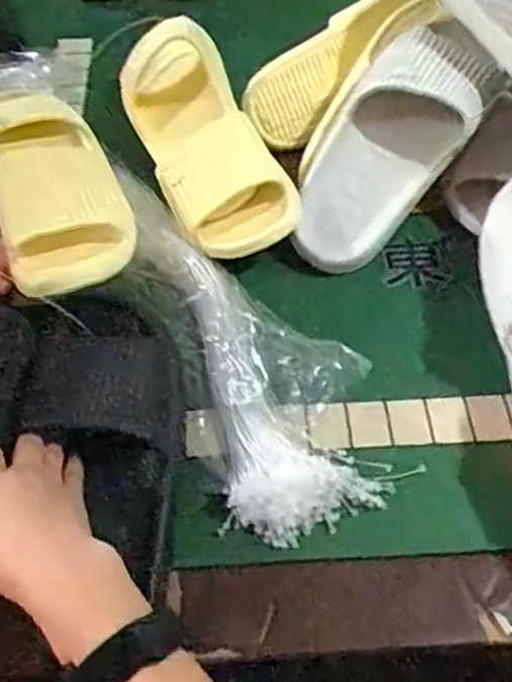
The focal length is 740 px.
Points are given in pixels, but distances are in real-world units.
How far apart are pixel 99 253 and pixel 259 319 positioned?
13.8 cm

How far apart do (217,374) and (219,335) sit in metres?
0.034

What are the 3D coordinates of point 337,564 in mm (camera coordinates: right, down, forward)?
(55, 152, 501)

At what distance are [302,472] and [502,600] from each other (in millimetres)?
154

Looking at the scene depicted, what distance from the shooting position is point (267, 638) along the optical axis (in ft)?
1.572

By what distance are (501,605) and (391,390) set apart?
0.168 metres

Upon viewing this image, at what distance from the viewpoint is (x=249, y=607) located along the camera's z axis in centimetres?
49.2

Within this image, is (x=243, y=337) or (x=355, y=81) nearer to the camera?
(x=243, y=337)

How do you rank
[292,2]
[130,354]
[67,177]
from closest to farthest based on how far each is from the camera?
[130,354]
[67,177]
[292,2]

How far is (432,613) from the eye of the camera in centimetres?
48.3

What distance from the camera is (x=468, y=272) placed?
0.637 meters

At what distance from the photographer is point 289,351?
56.8 cm

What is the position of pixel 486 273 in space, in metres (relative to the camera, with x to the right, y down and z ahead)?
(0.181, -0.053, 0.579)

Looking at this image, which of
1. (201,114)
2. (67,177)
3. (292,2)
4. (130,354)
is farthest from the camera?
(292,2)

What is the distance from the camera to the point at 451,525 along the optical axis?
1.679ft

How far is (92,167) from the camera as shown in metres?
0.623

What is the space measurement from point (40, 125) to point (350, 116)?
281 millimetres

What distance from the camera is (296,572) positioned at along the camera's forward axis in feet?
1.641

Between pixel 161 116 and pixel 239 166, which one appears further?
pixel 161 116

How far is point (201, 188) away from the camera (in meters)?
0.634

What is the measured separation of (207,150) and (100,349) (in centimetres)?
19.8

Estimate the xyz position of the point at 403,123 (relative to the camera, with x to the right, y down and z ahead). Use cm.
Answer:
(12.9, -18.9, 64.3)

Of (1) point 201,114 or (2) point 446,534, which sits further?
(1) point 201,114
